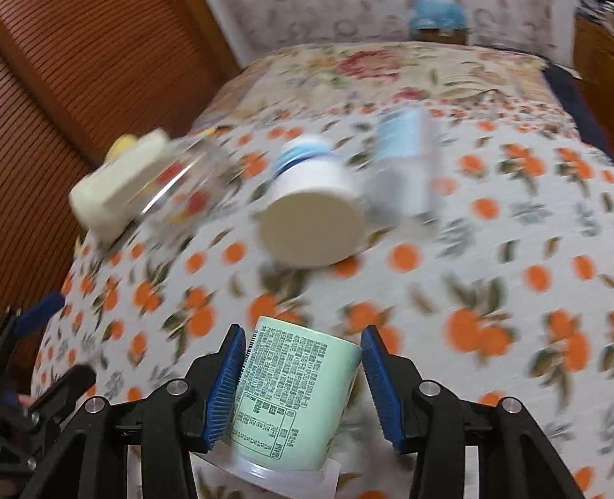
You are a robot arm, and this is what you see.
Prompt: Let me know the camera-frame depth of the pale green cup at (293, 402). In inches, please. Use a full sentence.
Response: The camera sees the pale green cup at (293, 402) at a depth of 3.5 inches.

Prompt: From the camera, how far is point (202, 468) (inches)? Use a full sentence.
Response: The distance from the camera to point (202, 468) is 5.8 inches.

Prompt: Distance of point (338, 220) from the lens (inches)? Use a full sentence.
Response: Measured from the camera, point (338, 220) is 6.8 inches away.

